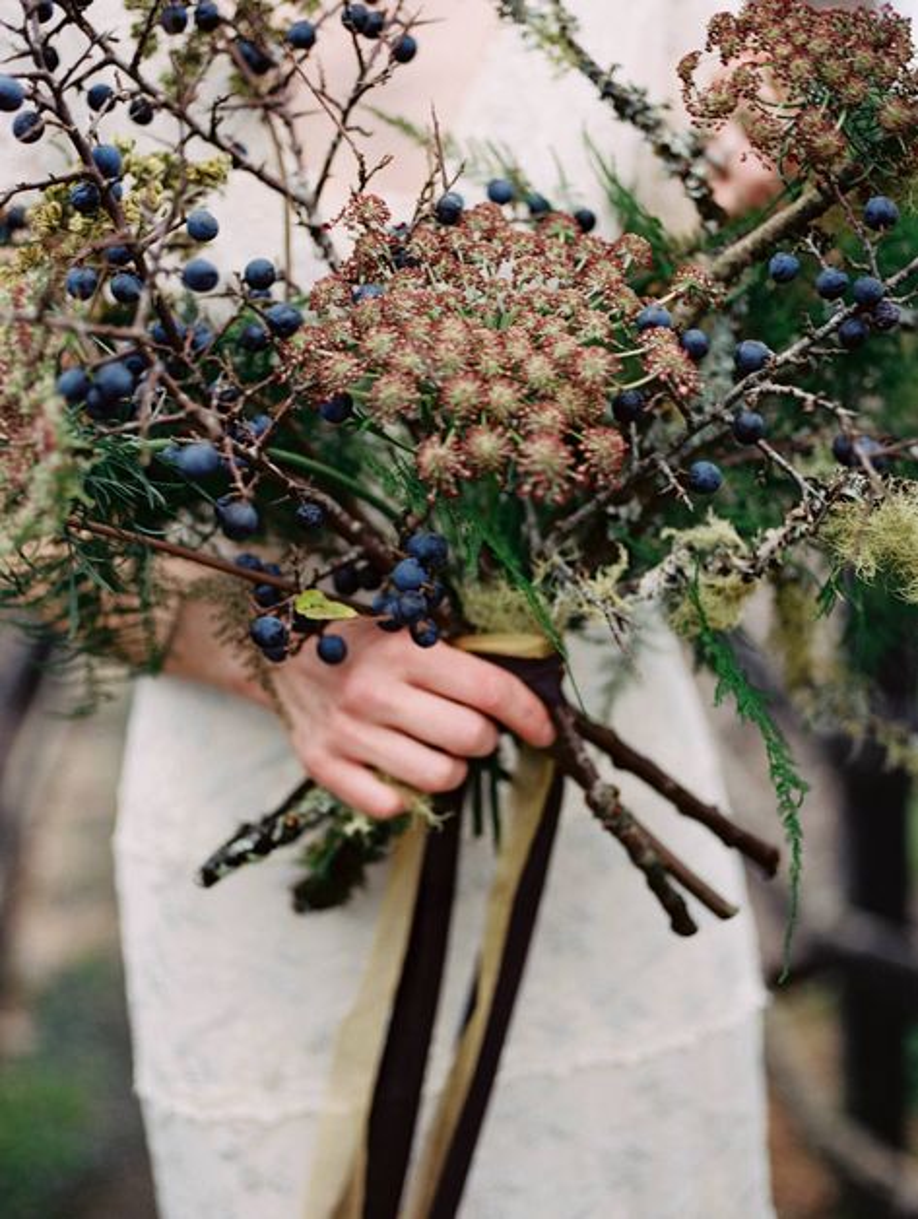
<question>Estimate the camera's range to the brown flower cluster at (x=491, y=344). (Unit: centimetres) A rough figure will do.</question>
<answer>Approximately 83 centimetres</answer>
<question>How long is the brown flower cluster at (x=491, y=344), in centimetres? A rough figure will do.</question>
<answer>Approximately 15 centimetres</answer>
